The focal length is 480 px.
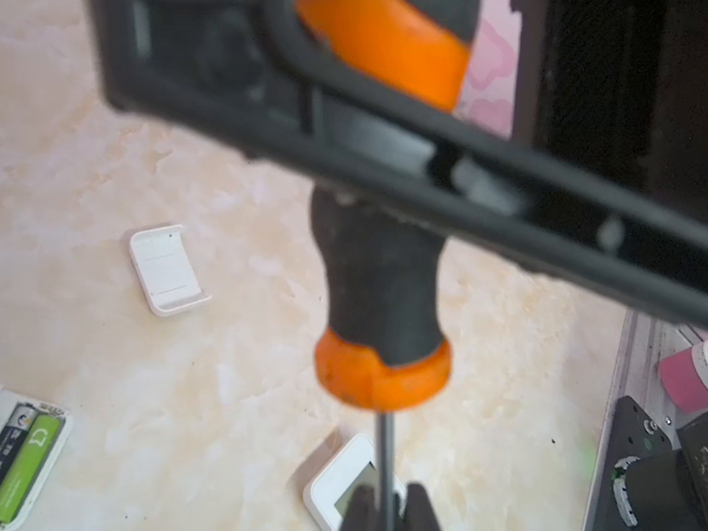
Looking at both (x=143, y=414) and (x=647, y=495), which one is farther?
(x=647, y=495)

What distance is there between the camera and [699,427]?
0.36m

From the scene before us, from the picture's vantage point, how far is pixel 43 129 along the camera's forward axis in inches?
12.97

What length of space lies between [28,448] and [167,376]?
0.239 ft

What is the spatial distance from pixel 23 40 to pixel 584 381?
0.56 meters

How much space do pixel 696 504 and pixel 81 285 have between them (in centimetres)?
44.6

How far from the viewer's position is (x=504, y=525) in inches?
14.22

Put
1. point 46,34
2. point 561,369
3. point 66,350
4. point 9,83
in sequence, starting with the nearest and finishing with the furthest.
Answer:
point 66,350
point 9,83
point 46,34
point 561,369

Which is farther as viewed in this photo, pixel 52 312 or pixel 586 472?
pixel 586 472

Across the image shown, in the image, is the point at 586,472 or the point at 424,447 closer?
the point at 424,447

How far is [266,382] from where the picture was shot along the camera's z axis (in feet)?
1.06

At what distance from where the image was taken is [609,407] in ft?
1.58

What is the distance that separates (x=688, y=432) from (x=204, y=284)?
1.242ft

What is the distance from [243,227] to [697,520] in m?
0.40

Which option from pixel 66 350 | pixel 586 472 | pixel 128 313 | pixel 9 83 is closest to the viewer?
pixel 66 350

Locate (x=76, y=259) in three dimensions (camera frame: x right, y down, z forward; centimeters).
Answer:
(-16.6, -0.5, 30.2)

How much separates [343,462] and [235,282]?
5.31 inches

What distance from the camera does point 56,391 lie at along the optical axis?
0.876ft

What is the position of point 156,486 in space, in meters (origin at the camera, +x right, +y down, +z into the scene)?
(-0.103, 0.109, 0.269)

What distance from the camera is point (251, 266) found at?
35.8cm

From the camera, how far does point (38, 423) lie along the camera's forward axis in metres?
0.24

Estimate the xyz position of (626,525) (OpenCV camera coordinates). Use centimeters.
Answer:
(23.1, 20.4, 40.2)

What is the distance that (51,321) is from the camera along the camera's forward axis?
0.28m
